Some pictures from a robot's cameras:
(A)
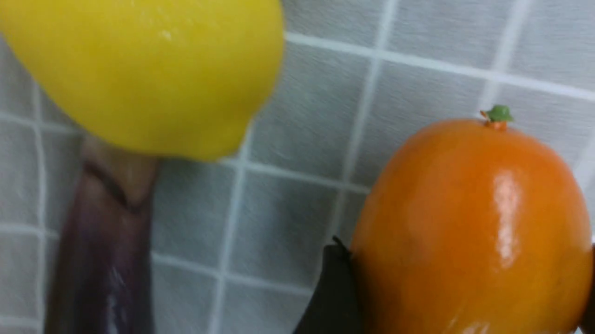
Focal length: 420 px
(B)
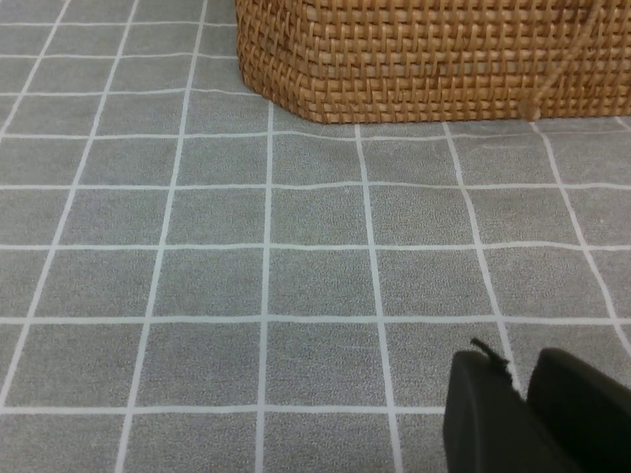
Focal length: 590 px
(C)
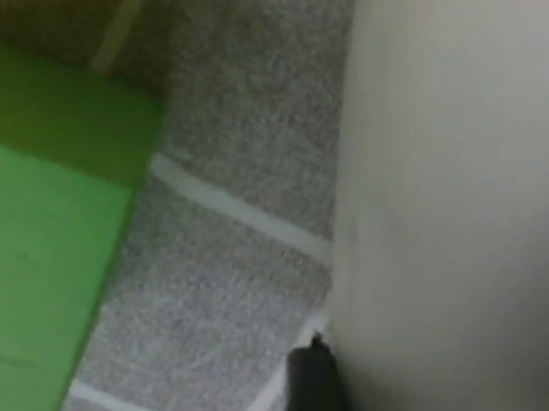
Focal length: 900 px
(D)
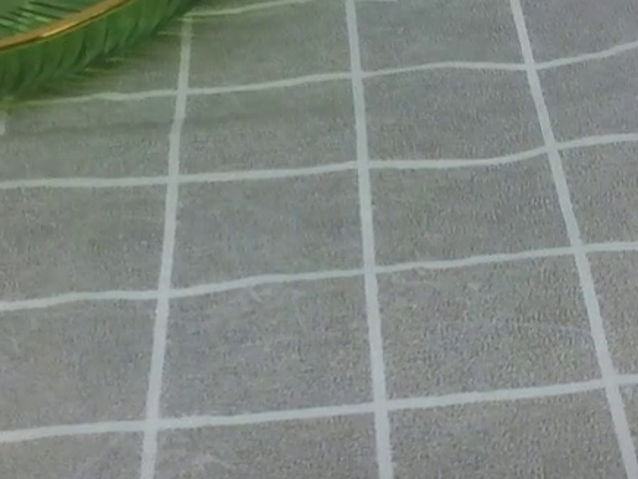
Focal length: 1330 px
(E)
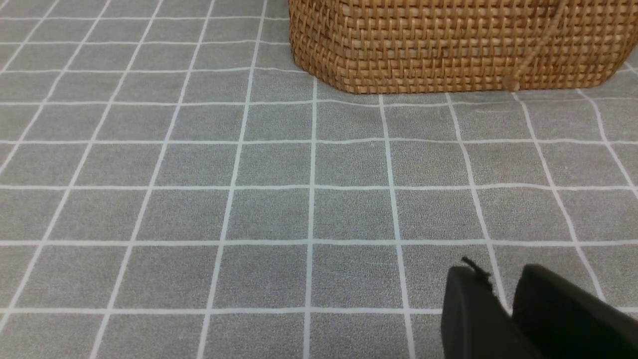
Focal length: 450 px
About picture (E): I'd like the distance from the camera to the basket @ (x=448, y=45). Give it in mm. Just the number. 297
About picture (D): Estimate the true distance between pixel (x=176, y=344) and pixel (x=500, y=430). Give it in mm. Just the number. 76
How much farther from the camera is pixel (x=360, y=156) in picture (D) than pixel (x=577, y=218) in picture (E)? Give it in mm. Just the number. 86
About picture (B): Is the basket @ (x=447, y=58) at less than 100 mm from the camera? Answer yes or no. no
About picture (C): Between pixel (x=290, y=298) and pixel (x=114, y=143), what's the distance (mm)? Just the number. 46
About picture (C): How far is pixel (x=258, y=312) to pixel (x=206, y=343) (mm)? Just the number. 10
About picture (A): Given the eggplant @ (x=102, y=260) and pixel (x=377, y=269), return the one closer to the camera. pixel (x=377, y=269)
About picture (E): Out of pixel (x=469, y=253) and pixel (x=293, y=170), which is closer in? pixel (x=469, y=253)
